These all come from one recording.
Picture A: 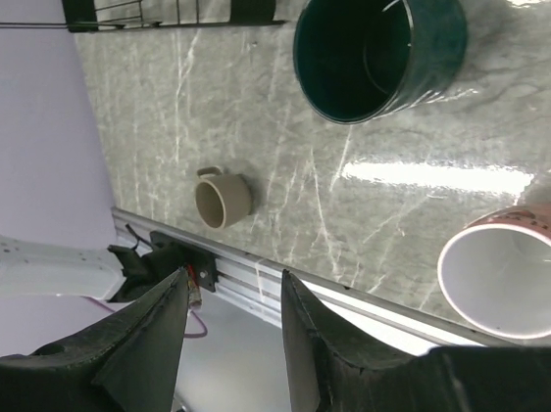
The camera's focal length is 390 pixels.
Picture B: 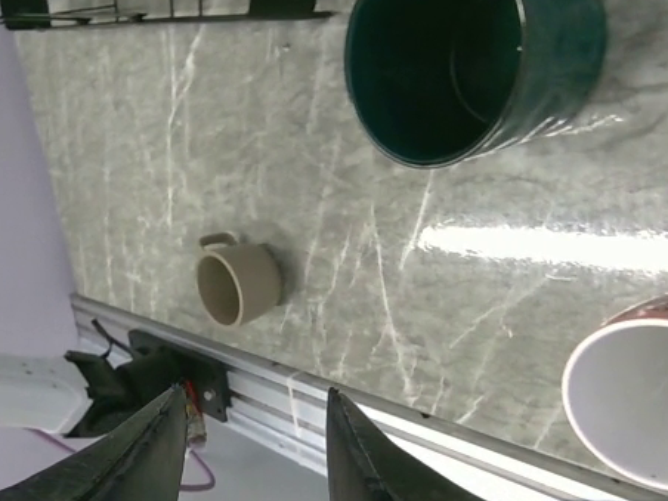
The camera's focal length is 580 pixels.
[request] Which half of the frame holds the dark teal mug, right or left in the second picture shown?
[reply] right
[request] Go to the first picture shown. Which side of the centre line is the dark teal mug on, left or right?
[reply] right
